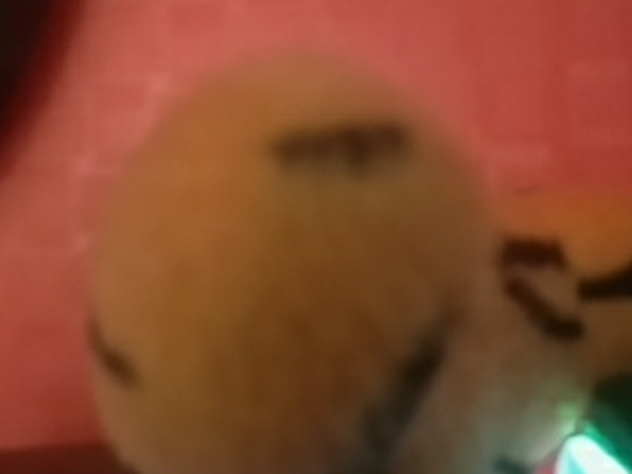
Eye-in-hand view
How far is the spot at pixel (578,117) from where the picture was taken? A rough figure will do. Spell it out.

eight centimetres

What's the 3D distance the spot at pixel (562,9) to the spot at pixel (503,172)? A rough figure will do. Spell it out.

two centimetres

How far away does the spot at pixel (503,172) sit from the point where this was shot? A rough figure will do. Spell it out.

eight centimetres

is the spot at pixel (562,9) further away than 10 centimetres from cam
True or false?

false

